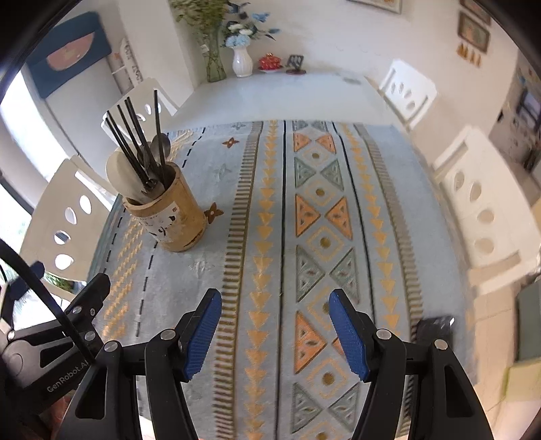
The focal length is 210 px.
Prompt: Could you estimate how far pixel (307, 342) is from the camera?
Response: 24.6 cm.

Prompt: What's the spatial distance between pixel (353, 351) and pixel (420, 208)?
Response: The distance is about 36.3 cm.

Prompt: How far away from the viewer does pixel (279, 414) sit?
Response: It's 20.2 cm away.

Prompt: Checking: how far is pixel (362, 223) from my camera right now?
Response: Depth: 32.0 cm.

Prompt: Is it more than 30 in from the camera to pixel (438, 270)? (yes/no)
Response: No.

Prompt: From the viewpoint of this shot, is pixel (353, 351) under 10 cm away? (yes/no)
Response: Yes.

